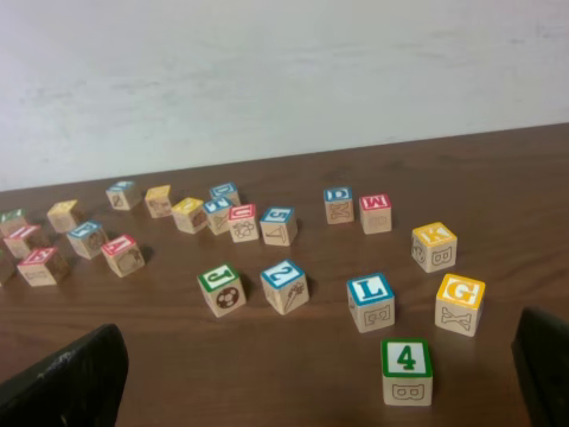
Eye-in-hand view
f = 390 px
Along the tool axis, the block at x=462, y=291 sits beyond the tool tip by 0.166 metres.
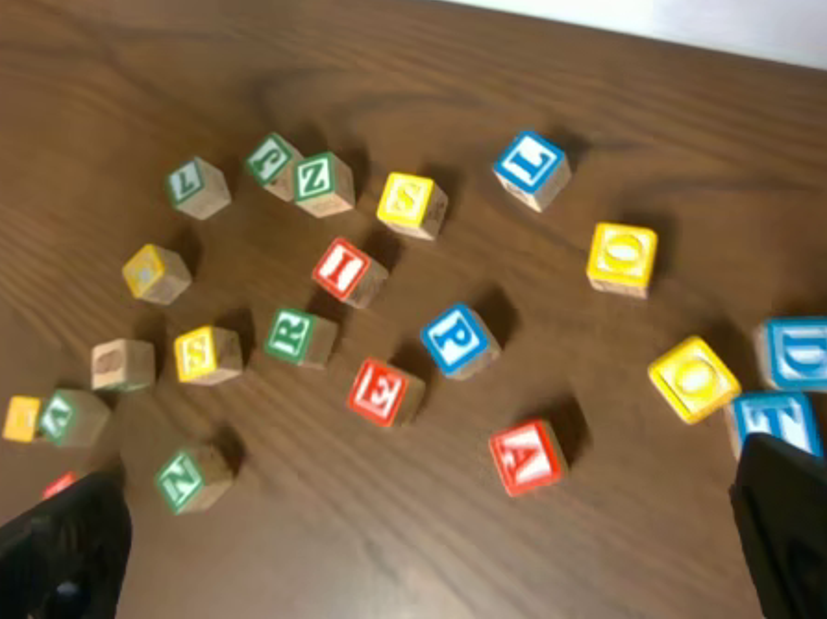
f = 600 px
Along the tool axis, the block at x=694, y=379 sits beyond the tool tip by 0.166 metres.
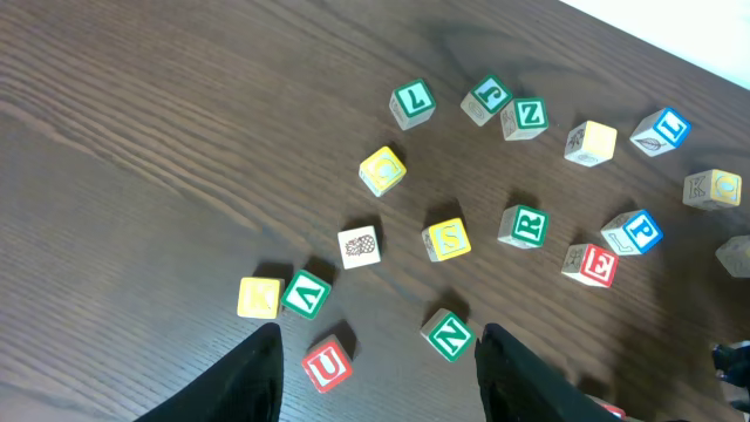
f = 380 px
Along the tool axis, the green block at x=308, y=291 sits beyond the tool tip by 0.173 metres.
